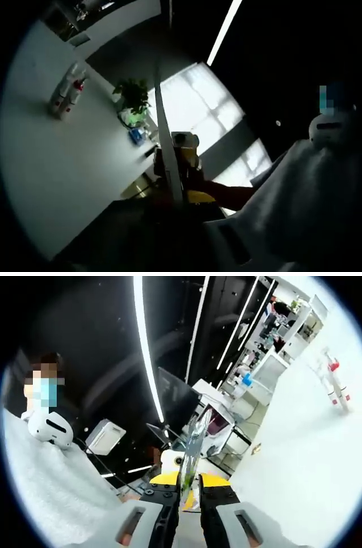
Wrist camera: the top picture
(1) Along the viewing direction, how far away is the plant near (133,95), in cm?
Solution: 97.5 centimeters.
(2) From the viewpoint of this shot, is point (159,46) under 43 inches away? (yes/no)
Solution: No
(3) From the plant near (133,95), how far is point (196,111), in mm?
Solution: roughly 1780 millimeters
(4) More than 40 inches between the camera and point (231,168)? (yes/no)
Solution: Yes
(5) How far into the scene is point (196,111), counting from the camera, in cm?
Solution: Maybe 258.5 centimeters.
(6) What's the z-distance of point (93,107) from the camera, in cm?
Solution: The camera is 52.9 centimeters from point (93,107).
